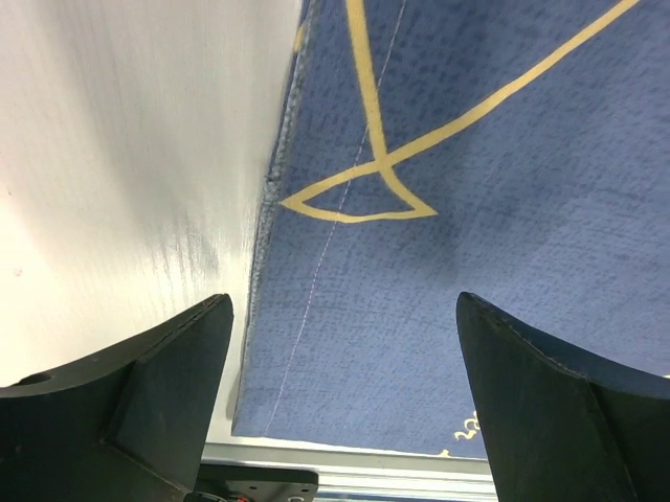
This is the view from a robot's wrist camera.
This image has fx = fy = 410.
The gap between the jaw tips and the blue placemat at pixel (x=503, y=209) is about 6.4 cm.
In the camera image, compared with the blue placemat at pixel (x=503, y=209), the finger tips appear lower.
